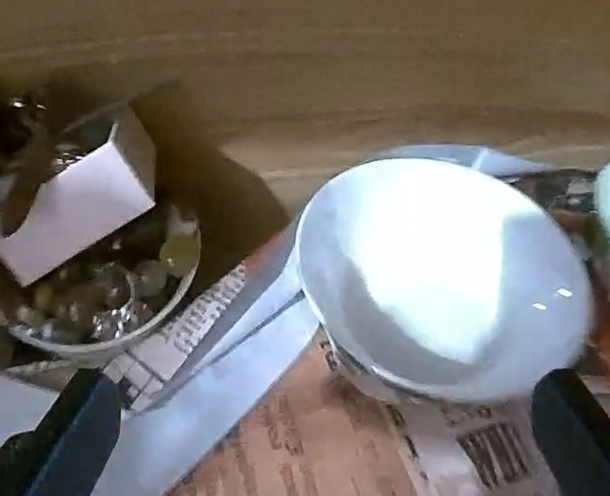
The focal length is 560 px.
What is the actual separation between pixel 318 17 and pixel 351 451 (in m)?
0.195

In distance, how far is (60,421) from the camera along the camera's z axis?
9.0 centimetres

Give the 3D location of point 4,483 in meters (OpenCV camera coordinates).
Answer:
(-0.047, 0.037, 0.073)

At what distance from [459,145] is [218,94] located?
0.477ft

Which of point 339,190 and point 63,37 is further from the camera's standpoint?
point 339,190

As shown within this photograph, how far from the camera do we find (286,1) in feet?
0.789

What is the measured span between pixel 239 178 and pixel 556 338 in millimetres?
184

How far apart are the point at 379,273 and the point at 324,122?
0.085 meters

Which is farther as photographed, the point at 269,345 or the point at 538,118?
the point at 538,118

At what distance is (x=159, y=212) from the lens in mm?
242

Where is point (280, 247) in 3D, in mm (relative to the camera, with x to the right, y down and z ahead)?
(-11, 0, 258)

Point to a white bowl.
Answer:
(444, 269)

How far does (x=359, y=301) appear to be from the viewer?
0.271 m

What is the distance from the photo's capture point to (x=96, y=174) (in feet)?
0.654

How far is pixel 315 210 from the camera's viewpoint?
10.03 inches

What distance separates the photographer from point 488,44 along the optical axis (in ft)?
0.917

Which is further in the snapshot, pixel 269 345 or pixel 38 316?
pixel 269 345

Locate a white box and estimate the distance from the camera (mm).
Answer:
(71, 204), 202 mm

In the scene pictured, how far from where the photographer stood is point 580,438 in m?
0.085
